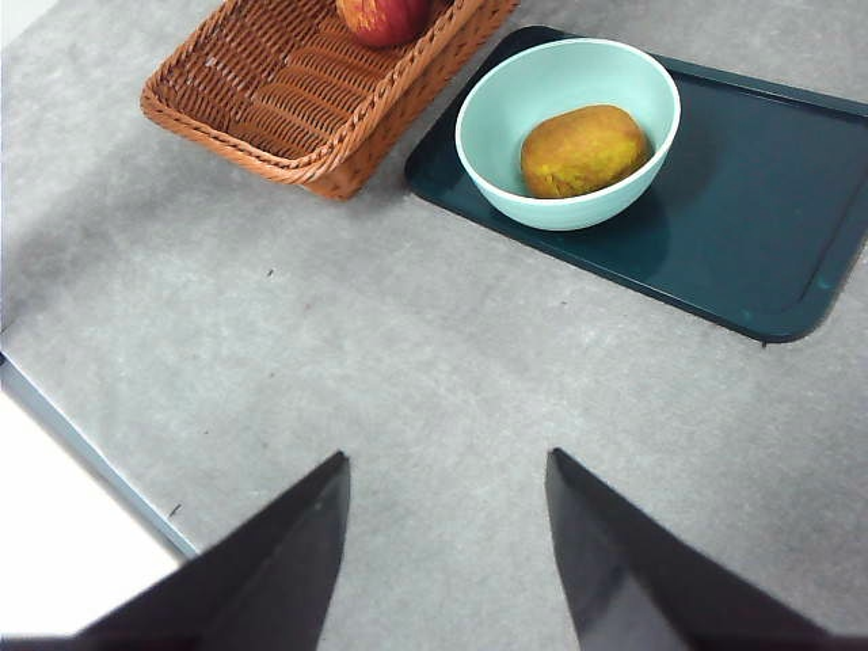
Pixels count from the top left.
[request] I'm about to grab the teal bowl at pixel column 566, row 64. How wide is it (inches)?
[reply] 4.8 in.
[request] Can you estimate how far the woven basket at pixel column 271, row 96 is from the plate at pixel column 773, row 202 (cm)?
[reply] 36.9 cm.
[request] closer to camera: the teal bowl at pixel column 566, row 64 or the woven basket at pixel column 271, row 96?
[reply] The teal bowl.
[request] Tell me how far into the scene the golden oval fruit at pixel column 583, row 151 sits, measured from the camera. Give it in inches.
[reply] 13.2 in.
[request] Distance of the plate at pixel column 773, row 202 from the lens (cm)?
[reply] 34.2 cm.
